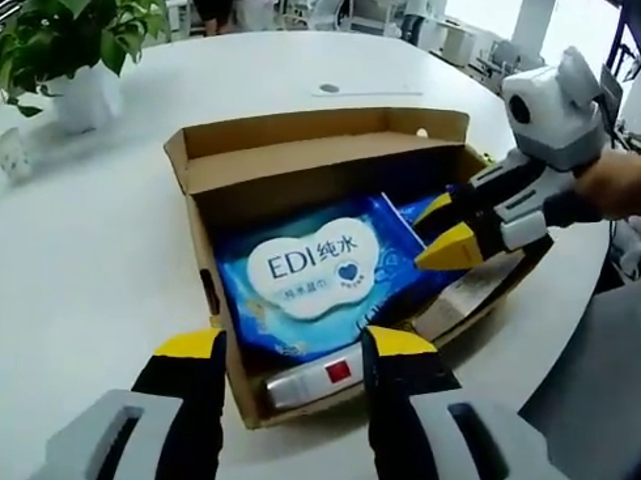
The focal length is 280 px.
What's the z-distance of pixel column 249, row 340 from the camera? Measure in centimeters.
17

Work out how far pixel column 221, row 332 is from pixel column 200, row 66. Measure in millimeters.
680

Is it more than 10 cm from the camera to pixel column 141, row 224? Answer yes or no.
Yes

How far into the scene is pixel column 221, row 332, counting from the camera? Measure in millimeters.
104

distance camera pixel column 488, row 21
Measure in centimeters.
307

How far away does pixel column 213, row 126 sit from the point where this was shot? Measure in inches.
11

